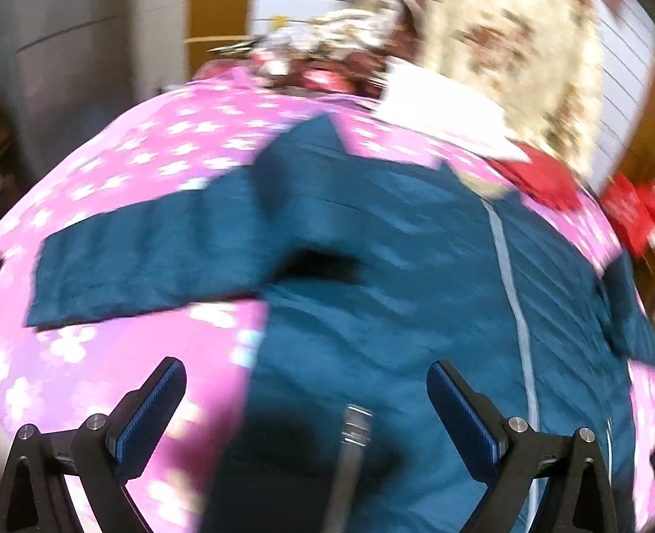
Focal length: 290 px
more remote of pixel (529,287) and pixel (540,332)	Pixel (529,287)
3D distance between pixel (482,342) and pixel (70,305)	0.402 m
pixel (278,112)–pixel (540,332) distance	0.641 m
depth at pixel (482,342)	0.248 m
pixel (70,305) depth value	0.193 m
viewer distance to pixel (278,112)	0.588 m
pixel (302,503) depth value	0.142 m
